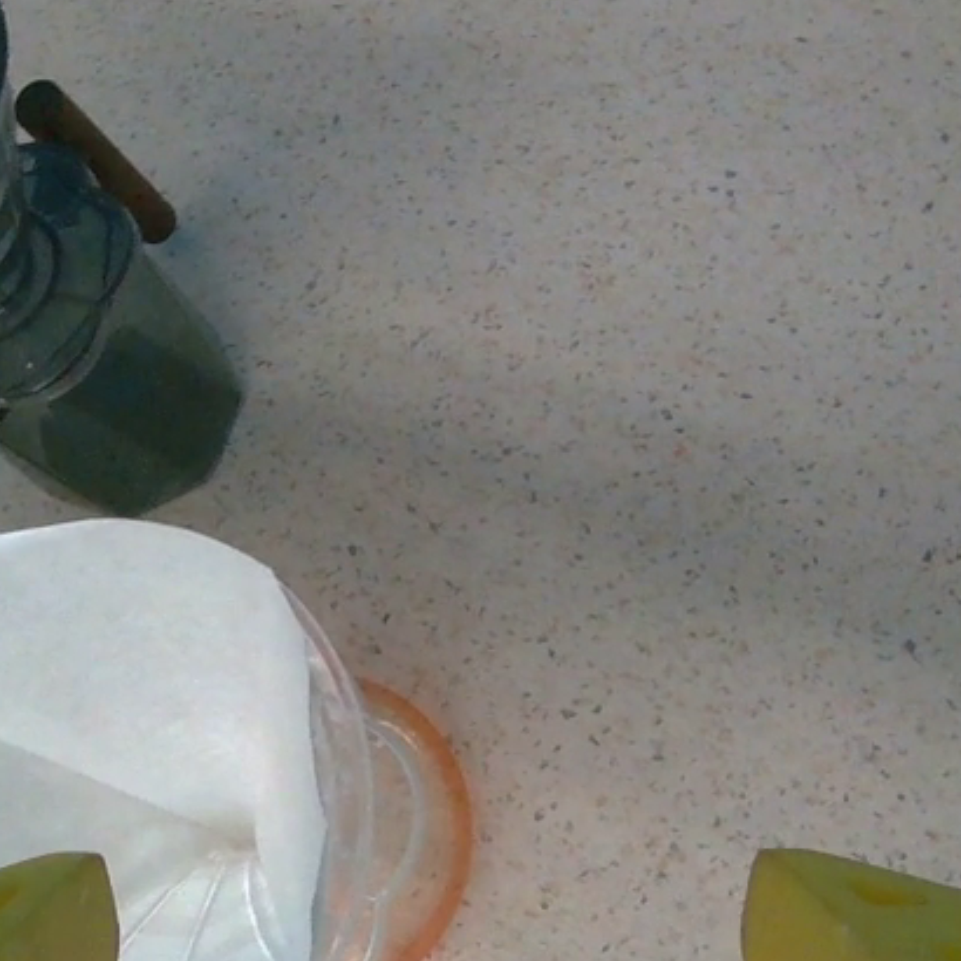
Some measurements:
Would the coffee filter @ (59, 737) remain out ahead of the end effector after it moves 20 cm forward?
no
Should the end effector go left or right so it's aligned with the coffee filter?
left
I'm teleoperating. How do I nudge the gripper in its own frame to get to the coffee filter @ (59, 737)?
7.4 cm to the left / 4.3 cm down / 8.2 cm forward
